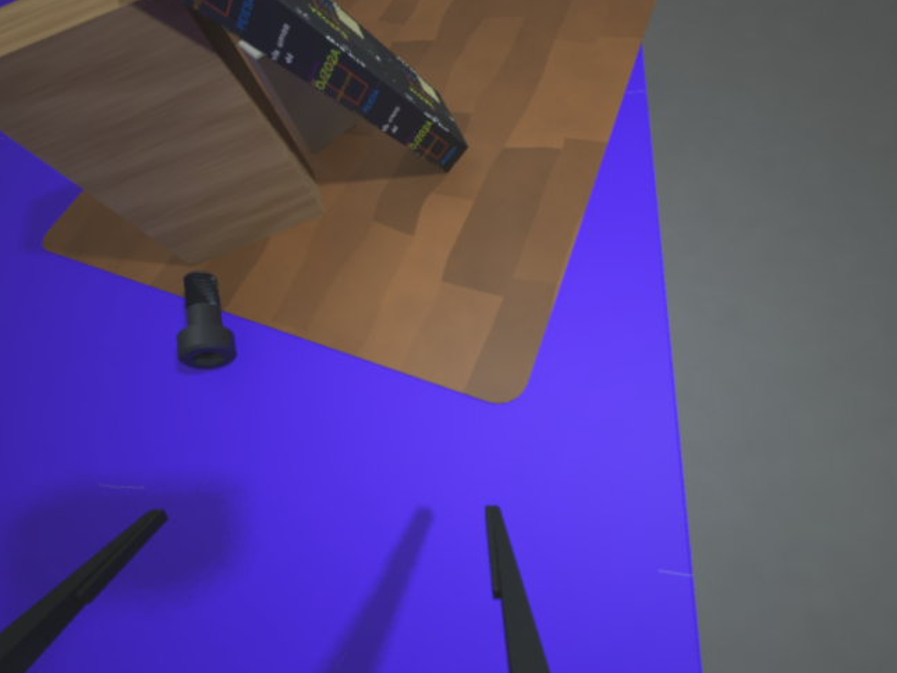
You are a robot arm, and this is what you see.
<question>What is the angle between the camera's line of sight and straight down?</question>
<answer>26°.</answer>
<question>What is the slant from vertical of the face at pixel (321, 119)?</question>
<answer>0°.</answer>
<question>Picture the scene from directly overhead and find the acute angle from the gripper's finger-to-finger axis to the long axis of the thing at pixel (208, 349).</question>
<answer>70°.</answer>
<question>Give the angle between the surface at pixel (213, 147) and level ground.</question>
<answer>90°.</answer>
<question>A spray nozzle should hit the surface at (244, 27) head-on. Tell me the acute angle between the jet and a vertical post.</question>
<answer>90°.</answer>
